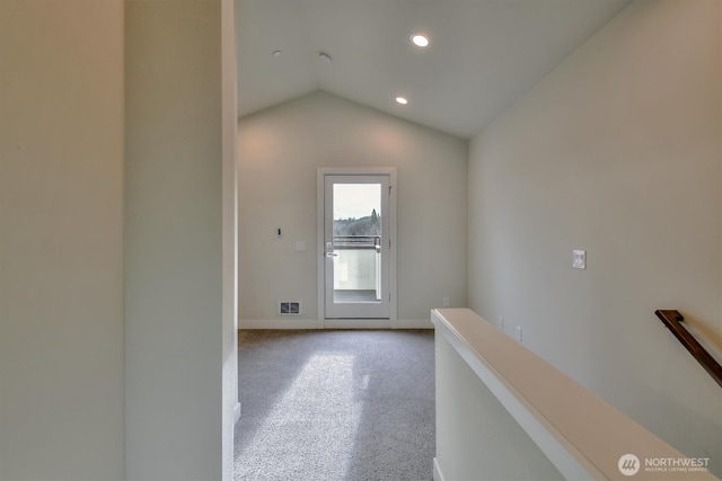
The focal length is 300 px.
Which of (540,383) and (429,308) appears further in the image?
(429,308)

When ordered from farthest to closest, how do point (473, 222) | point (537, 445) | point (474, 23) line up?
point (473, 222)
point (474, 23)
point (537, 445)

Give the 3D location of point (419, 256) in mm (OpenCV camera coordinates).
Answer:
(761, 207, 3975)

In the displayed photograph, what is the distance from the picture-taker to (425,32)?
2211 mm

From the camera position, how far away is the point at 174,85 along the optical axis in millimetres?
1033

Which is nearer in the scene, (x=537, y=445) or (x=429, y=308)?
(x=537, y=445)

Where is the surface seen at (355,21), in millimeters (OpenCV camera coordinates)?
(-40, -1715, 2379)

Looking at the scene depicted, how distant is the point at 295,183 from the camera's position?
12.9 ft

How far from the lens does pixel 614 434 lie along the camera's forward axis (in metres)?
0.53

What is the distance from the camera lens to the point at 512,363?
832mm

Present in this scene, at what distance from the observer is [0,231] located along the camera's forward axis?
2.31 feet

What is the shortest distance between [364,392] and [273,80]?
10.9ft

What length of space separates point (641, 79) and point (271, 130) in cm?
360

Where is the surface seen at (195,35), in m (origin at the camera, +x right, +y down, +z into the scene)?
(-0.56, -0.70, 1.03)

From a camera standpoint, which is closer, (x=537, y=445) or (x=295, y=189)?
(x=537, y=445)

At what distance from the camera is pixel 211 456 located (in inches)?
41.5

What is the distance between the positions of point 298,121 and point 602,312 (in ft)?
12.1

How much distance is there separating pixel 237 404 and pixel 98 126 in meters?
1.86

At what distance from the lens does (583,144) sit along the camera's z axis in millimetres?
1903

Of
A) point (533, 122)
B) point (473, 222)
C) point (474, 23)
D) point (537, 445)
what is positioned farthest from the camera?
point (473, 222)

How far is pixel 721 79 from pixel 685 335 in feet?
3.25

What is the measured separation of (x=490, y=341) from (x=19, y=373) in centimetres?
128

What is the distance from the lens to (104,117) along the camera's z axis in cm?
95
